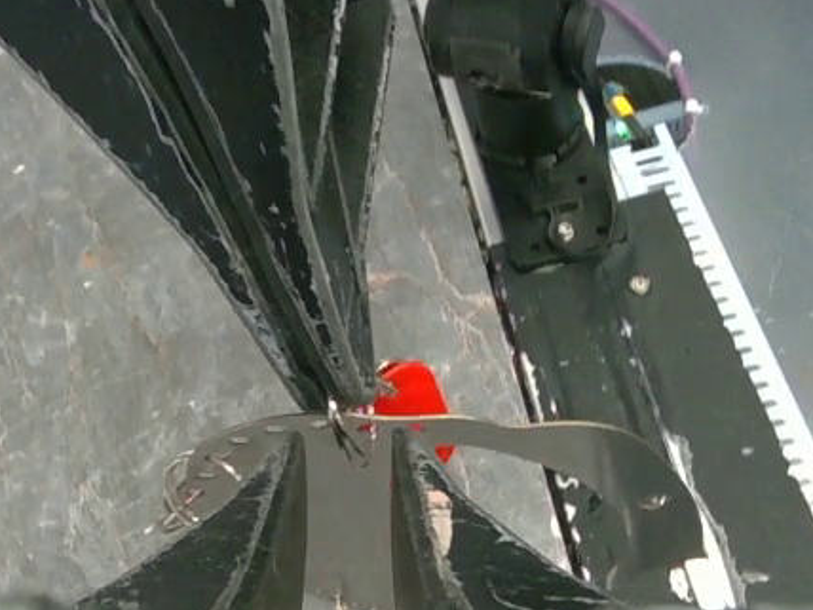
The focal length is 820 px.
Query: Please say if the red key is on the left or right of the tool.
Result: right
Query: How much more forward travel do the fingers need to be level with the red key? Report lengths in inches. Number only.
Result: 0.9
